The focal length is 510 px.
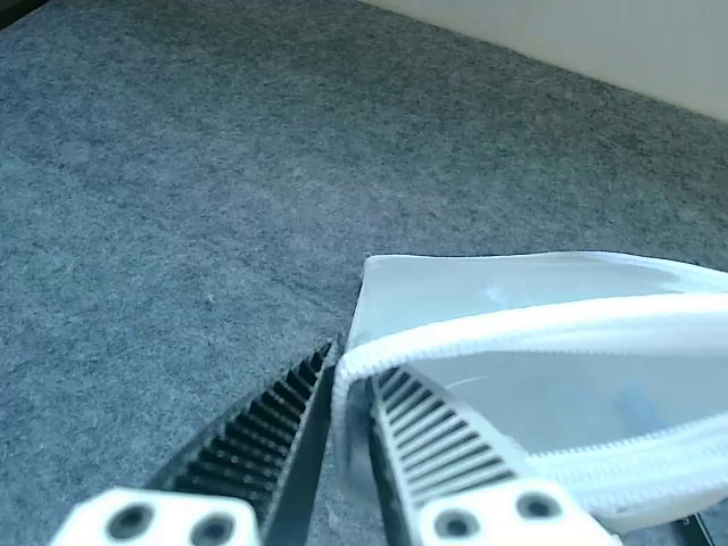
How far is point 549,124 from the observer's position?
0.413 metres

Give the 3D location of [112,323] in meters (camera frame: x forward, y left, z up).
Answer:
(0.285, 0.138, -0.029)

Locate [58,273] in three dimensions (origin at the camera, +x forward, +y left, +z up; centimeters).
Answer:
(30.0, 17.6, -0.1)

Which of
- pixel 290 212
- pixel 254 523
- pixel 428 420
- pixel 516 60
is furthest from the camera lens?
pixel 516 60

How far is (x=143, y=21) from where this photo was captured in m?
0.441

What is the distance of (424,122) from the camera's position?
402 mm

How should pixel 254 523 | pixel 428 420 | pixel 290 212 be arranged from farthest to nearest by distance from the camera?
pixel 290 212 → pixel 428 420 → pixel 254 523

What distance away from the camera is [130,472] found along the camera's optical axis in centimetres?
24.3

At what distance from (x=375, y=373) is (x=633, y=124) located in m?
0.404

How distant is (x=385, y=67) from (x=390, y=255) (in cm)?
20.1

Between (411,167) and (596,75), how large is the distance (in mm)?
213

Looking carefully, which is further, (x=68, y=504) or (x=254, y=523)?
(x=68, y=504)

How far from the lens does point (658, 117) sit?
0.429m

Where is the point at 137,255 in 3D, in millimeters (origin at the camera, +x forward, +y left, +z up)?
(311, 136, 10)

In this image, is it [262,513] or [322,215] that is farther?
[322,215]

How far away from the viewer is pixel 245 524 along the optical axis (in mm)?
71

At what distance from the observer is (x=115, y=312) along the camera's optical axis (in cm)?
28.9

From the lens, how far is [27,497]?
0.763 ft

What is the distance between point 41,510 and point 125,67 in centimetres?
32.3

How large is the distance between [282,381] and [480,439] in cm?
4.5

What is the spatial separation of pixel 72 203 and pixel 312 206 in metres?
0.152

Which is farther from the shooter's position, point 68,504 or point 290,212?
point 290,212

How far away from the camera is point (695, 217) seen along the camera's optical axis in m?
0.369
